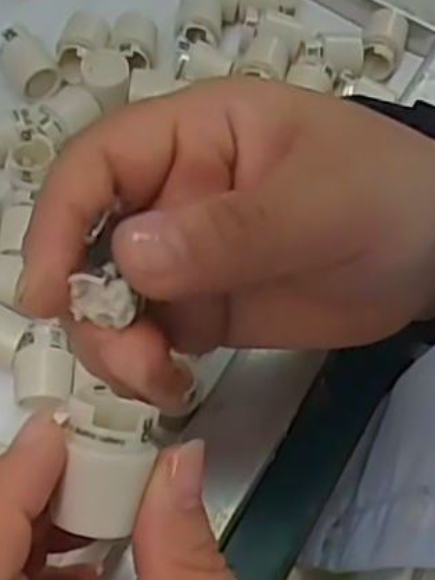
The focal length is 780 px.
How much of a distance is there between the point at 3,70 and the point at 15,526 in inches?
10.04

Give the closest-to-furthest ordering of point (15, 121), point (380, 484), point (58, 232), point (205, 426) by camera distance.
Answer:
point (58, 232), point (380, 484), point (205, 426), point (15, 121)

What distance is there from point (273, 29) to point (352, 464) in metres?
0.195

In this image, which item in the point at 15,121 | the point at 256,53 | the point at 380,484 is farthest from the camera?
the point at 256,53

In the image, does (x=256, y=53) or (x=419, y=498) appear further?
(x=256, y=53)

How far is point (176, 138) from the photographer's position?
0.604 feet

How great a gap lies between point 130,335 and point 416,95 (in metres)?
0.235

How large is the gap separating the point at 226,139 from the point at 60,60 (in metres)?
0.187

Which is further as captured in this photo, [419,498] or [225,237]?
[419,498]

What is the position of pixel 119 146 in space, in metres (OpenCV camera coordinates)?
(-0.022, -0.032, 0.179)

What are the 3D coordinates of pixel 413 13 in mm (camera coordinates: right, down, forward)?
(90, -126, 375)

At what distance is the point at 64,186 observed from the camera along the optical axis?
0.549ft

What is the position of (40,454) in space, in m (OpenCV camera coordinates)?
(-0.034, 0.031, 0.145)

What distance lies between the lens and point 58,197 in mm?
166

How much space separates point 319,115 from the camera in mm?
196

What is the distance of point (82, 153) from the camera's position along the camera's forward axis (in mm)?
174

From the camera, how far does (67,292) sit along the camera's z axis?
16.2 centimetres

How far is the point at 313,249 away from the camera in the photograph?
0.572ft

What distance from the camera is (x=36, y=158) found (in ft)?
1.045

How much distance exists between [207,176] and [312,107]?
0.032m

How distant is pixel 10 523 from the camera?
13.6cm

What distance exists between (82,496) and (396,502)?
0.321 ft

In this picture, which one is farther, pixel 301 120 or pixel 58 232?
pixel 301 120
